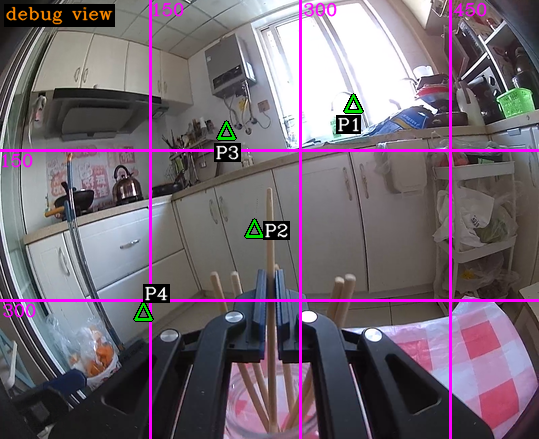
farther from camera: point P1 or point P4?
Point P1.
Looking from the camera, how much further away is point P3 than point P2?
53cm.
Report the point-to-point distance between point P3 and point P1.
104cm.
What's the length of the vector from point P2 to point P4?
82cm.
